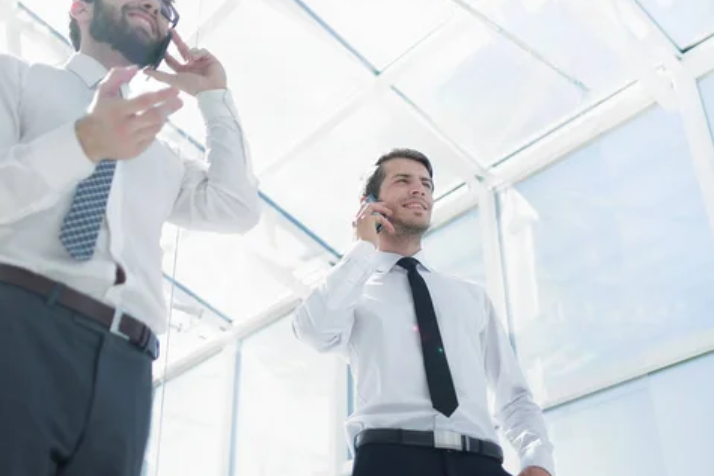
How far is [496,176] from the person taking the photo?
468 cm

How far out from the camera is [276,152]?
17.0 ft

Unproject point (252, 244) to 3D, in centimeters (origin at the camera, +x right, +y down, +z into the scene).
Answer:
(-75, 5, 575)

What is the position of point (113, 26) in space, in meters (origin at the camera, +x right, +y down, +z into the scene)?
(-0.42, -0.36, 1.39)

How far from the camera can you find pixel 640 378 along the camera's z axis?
3.52 m

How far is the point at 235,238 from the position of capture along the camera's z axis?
583 cm

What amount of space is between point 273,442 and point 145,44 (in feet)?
15.1

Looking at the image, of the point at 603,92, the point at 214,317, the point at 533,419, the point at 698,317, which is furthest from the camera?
the point at 214,317

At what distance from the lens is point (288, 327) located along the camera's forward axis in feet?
19.7

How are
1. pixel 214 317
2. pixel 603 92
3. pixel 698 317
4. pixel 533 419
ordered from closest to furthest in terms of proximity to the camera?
pixel 533 419 → pixel 698 317 → pixel 603 92 → pixel 214 317

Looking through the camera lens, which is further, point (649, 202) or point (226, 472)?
point (226, 472)

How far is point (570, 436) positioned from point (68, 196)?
312 cm

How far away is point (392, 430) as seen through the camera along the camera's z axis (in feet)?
5.51

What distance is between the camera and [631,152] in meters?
3.95

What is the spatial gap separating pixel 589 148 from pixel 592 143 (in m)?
0.03

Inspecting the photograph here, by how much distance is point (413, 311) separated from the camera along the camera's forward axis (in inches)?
77.6

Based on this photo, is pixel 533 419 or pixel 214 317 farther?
pixel 214 317

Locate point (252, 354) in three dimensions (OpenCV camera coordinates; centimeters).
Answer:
(-80, 89, 616)

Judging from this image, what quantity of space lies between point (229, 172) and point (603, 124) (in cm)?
312

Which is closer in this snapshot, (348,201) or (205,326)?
(348,201)

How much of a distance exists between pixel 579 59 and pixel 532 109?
1.29 ft

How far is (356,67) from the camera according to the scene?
178 inches

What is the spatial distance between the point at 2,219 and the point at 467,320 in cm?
126
